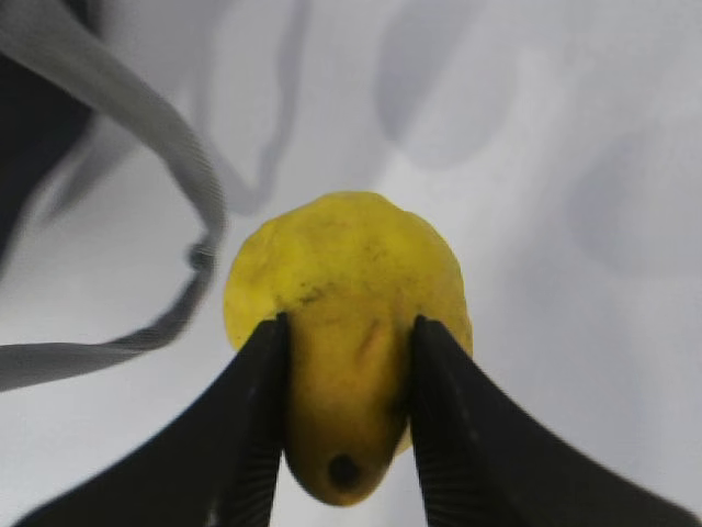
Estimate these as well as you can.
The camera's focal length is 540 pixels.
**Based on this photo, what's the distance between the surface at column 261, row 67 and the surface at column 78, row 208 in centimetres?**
13.3 cm

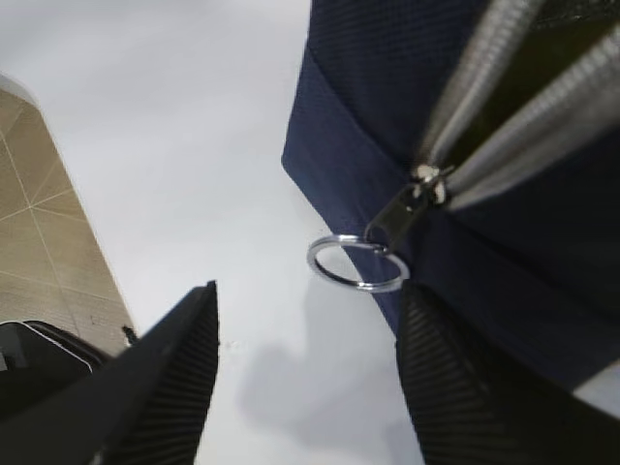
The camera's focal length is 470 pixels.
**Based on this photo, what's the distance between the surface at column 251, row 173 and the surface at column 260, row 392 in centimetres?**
9.9 cm

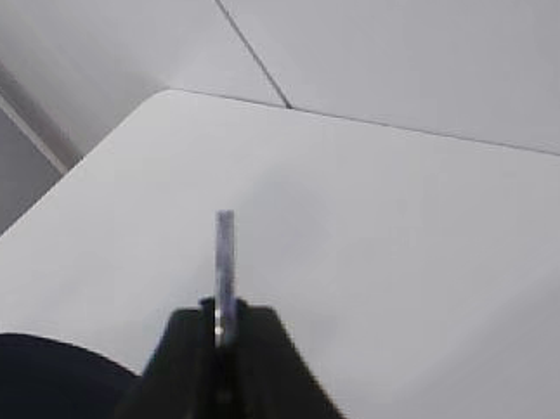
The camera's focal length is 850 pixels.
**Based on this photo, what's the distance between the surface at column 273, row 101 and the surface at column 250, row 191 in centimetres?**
8.6 cm

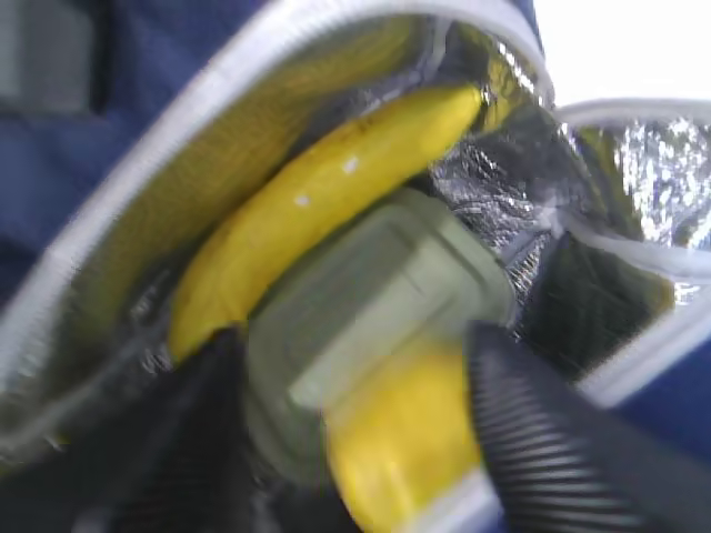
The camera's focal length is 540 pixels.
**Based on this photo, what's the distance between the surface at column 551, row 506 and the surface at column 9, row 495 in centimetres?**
6.9 cm

